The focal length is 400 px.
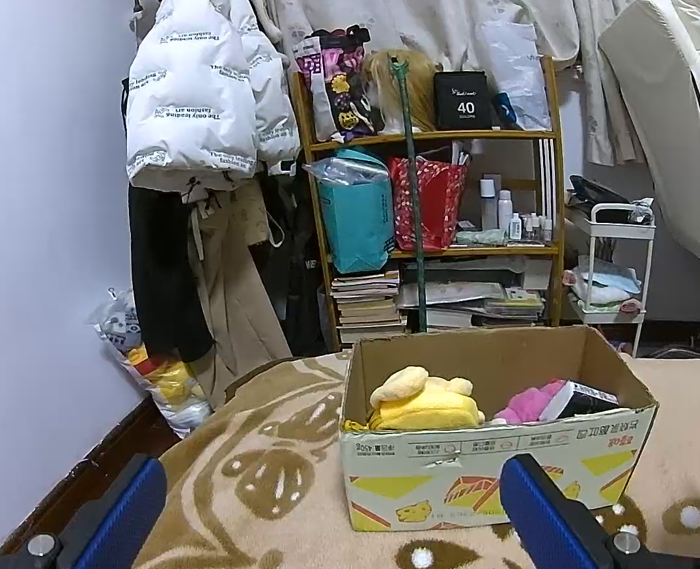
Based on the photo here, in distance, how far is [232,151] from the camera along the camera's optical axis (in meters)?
0.77

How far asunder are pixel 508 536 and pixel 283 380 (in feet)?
1.31

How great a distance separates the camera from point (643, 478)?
278mm

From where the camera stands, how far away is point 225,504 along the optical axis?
34.0 cm

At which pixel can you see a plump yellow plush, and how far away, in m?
(424, 403), 0.235 m

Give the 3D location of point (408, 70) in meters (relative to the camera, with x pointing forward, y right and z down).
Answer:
(0.979, 0.161, -0.589)

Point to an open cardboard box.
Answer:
[489,471]

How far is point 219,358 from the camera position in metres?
1.10

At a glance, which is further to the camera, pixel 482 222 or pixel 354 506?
pixel 482 222

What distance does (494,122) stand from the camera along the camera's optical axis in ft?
3.30

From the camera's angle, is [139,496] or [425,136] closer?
[139,496]

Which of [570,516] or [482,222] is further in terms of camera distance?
[482,222]

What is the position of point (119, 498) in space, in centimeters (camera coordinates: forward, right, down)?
(7.1, -5.3, 4.7)

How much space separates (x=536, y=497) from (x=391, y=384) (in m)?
0.16

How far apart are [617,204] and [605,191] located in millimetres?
46

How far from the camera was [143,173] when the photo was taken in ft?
2.23

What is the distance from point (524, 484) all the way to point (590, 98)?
4.439ft

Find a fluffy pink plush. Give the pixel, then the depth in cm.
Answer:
[531,403], 32.1 cm

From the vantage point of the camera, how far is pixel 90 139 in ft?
3.22

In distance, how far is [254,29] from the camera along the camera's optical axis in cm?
89.0
